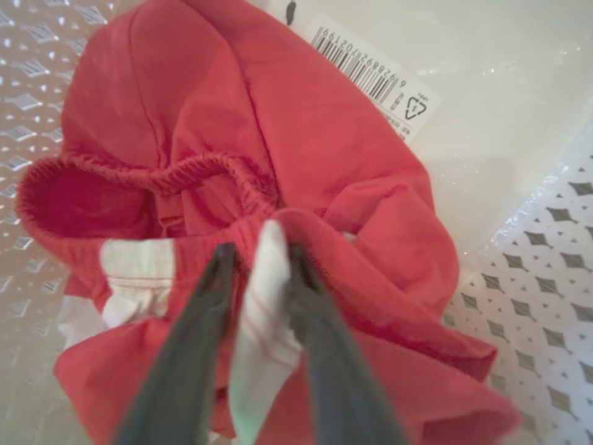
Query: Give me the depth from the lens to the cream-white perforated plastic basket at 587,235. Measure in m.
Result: It's roughly 0.120 m from the lens.
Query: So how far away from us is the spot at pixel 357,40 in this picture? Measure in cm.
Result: Estimated at 12.9 cm.
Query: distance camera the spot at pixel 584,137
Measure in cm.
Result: Roughly 12.9 cm.
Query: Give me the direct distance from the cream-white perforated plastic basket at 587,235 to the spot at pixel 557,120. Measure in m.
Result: About 0.051 m.
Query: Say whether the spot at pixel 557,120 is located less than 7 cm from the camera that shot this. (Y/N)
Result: N
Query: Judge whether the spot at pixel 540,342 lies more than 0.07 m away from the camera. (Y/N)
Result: Y
